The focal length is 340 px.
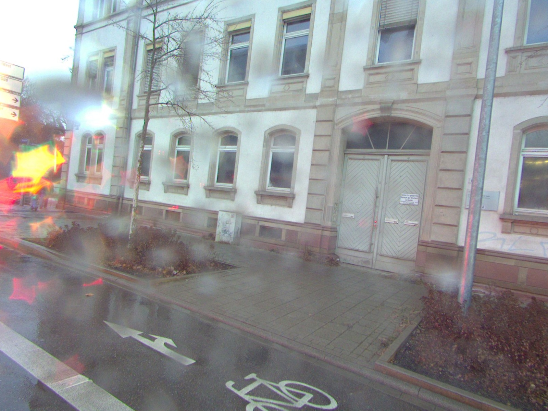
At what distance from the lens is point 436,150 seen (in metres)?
8.29

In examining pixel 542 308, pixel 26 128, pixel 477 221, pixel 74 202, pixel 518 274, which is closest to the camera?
pixel 542 308

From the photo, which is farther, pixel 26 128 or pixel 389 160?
pixel 26 128

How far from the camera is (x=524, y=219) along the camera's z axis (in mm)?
7052

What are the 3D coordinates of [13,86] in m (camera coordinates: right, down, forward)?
(-10.63, -4.68, 14.54)

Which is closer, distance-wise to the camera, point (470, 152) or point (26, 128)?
point (470, 152)

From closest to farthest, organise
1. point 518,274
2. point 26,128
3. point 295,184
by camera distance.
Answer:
point 518,274 < point 295,184 < point 26,128

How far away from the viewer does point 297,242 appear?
10.2 metres

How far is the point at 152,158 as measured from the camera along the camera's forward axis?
1468 centimetres

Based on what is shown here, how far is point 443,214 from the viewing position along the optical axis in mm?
7988

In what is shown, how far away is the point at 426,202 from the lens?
8724 millimetres

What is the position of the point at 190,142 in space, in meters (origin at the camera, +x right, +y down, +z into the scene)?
(-3.19, -2.34, 13.30)

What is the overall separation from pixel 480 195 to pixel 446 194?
0.73 meters

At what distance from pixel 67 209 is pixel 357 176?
50.0ft

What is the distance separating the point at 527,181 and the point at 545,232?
3.81 ft

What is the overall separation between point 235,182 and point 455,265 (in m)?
7.31

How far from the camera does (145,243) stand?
23.9ft

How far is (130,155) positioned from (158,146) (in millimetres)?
1895

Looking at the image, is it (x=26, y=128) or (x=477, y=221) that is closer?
(x=477, y=221)

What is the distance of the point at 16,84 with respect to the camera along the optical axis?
1461 centimetres

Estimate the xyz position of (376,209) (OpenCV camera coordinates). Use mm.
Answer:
(2937, 96, 9502)

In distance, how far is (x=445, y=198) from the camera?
8.00 m

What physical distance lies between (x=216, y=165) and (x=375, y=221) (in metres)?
6.26
